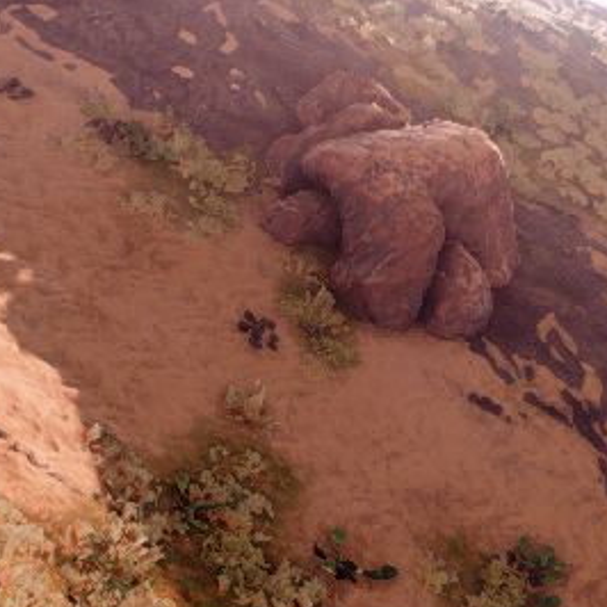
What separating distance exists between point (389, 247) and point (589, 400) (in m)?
3.98

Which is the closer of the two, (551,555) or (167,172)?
(551,555)

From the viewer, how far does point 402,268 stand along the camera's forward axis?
35.7 ft

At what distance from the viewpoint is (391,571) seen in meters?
6.16

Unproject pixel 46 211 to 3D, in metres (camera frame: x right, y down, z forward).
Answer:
(-3.26, -1.13, 9.68)

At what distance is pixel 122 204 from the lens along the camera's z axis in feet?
35.1

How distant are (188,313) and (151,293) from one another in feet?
1.67

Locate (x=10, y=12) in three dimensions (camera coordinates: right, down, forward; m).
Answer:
(-5.45, -5.36, 14.63)

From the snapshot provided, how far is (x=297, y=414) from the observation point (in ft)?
28.0

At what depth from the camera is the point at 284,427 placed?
26.6ft

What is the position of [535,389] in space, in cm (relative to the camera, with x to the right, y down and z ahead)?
(359, 135, 1102)

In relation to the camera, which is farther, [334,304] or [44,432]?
[334,304]

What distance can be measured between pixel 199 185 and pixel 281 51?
4.87 metres

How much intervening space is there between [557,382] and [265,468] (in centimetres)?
595

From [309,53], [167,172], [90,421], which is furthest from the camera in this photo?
[309,53]

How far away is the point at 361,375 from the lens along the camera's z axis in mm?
9820

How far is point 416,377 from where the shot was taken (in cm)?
1028

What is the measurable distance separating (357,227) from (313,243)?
102cm

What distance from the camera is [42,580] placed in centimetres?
384

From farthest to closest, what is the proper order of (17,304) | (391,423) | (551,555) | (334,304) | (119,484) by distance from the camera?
1. (334,304)
2. (391,423)
3. (551,555)
4. (17,304)
5. (119,484)

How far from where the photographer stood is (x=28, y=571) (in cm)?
380

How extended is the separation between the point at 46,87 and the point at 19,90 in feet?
1.82

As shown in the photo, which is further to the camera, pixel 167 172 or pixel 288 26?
pixel 288 26
